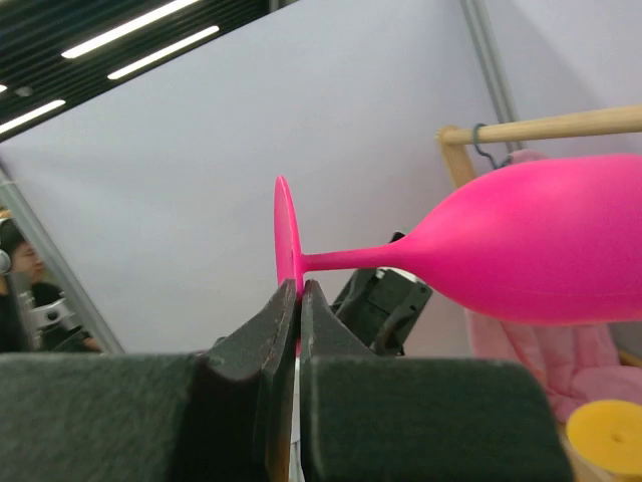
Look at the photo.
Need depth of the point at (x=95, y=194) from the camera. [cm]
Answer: From the lens, the point at (x=95, y=194) is about 81.7cm away.
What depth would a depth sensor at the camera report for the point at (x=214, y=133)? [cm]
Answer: Along the camera's viewing axis, the point at (x=214, y=133) is 81.5cm out.
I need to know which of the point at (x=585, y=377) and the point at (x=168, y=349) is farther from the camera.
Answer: Out of the point at (x=585, y=377) and the point at (x=168, y=349), the one further from the camera is the point at (x=168, y=349).
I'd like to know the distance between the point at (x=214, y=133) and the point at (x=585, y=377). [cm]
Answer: The estimated distance from the point at (x=585, y=377) to the point at (x=214, y=133) is 88.4cm.
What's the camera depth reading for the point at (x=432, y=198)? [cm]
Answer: From the lens, the point at (x=432, y=198) is about 90.5cm away.
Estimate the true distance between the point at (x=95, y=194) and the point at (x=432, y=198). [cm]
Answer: The real-world distance between the point at (x=95, y=194) and the point at (x=432, y=198) is approximately 74.1cm.
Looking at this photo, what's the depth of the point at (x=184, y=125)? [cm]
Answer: The distance between the lens and the point at (x=184, y=125) is 80.5cm.
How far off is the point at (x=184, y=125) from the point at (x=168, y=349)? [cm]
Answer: The distance from the point at (x=168, y=349) to the point at (x=184, y=125) is 51.2cm.
